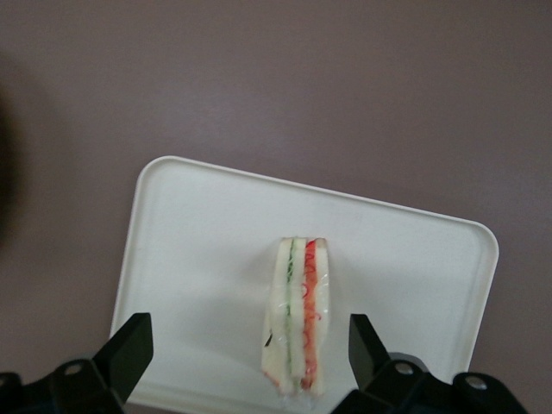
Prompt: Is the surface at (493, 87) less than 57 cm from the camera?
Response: yes

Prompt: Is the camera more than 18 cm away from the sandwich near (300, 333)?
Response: yes

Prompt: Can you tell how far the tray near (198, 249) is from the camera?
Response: 35.5 cm

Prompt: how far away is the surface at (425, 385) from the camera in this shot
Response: 9.9 cm

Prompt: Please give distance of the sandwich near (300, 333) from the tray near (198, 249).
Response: 13.9 cm

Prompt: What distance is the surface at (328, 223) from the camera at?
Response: 35.1 cm

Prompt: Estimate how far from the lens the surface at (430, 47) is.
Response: 33.9 cm

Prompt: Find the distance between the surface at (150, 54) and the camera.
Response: 34.2 cm

